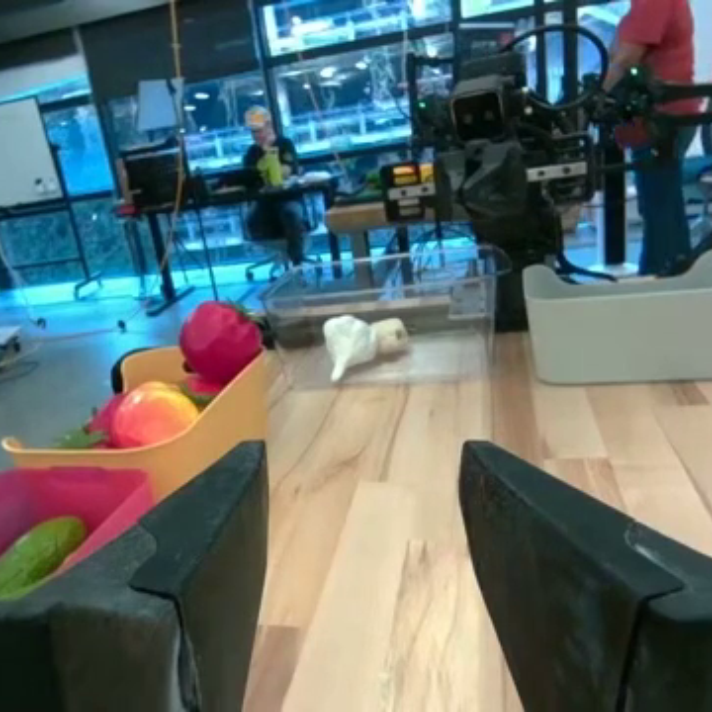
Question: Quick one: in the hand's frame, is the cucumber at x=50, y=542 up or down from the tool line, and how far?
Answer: Down 17.6 centimetres.

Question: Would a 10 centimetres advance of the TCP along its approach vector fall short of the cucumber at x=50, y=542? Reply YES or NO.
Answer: YES.

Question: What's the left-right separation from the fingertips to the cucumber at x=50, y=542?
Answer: Left 16.3 centimetres.

